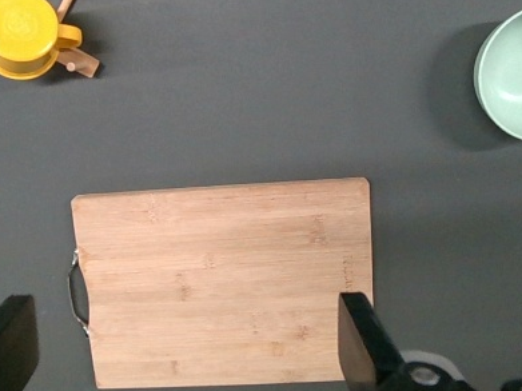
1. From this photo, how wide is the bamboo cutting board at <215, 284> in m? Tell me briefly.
Close to 0.325 m.
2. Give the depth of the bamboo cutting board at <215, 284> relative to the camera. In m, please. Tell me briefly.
Roughly 0.588 m.
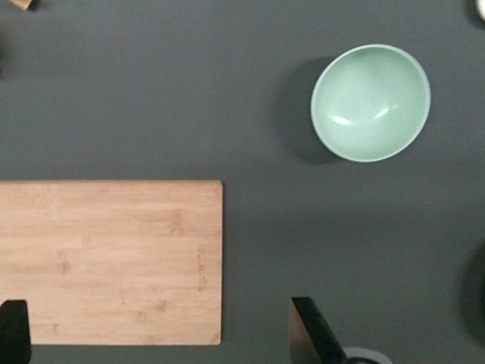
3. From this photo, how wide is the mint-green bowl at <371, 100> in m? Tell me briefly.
Close to 0.132 m.
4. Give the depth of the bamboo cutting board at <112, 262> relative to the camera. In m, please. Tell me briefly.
Roughly 0.601 m.
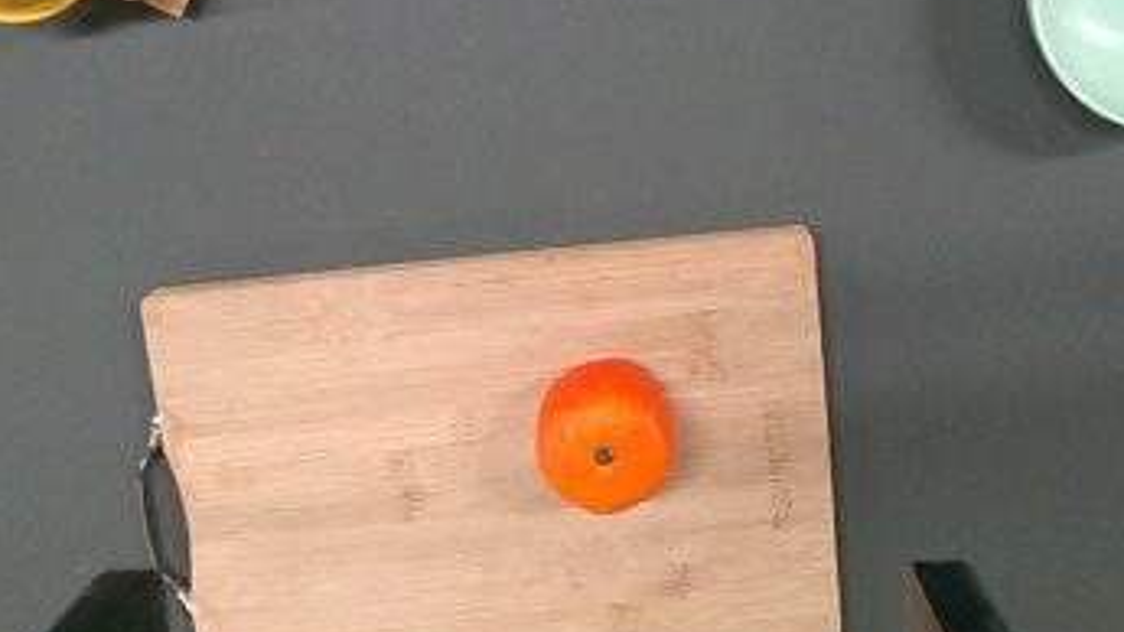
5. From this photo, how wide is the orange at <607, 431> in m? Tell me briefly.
Close to 0.062 m.
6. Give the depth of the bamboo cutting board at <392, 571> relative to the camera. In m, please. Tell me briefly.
Roughly 0.642 m.
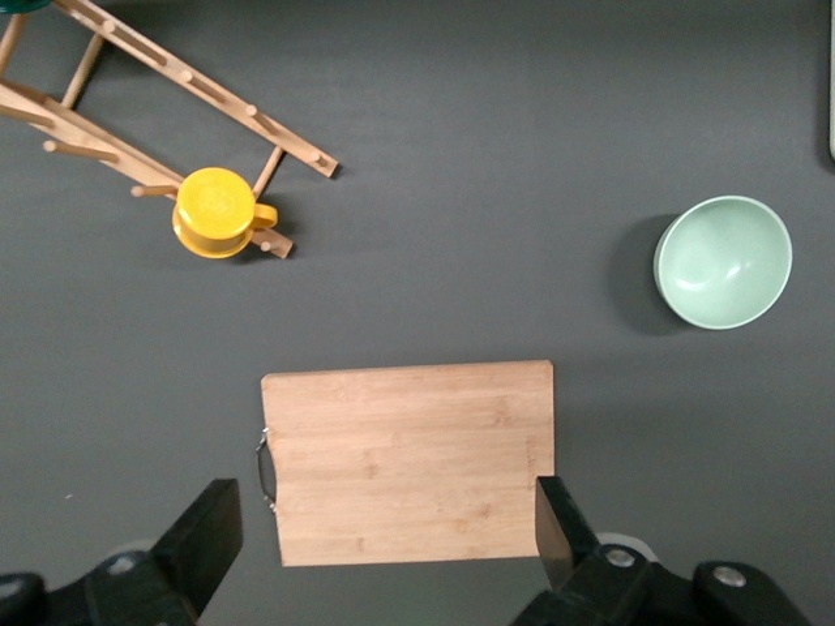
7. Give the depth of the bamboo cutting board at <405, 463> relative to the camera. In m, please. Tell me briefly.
Roughly 0.589 m.
